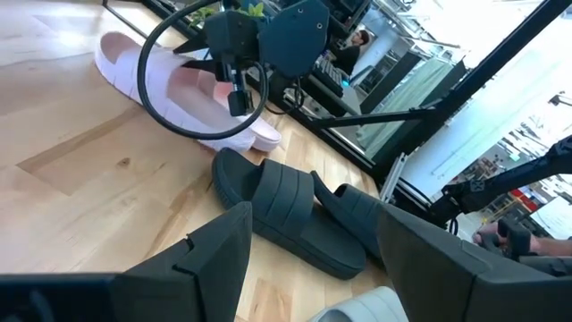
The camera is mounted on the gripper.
Where is the slide at pixel [192, 94] left-right relative to the gripper fingers, and how far?
[1] 154 millimeters right
[2] 154 millimeters left
-> [2] 154 millimeters left
How far away from the fingertips is the black slides at pixel [295, 209]?
[1] 48 millimeters
[2] 221 millimeters
[3] 103 millimeters
-> [2] 221 millimeters
Would the gripper still be short of the slide at pixel [192, 94] after advancing 800 millimeters in the direction it points?
[1] No
[2] Yes
-> [1] No
